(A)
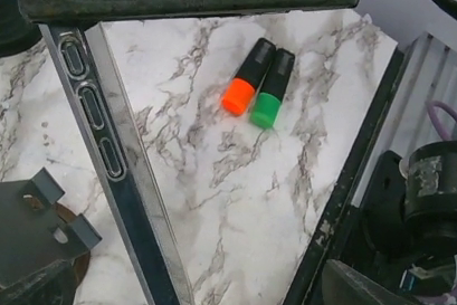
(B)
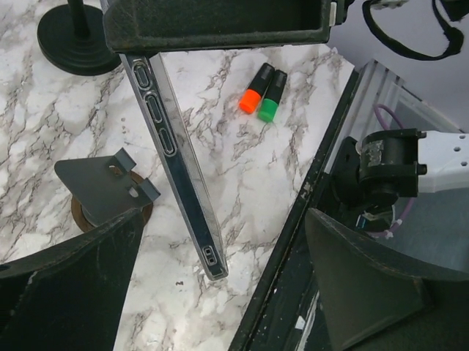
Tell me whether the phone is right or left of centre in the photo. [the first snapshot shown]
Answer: Left
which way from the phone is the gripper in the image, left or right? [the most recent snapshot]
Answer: Right
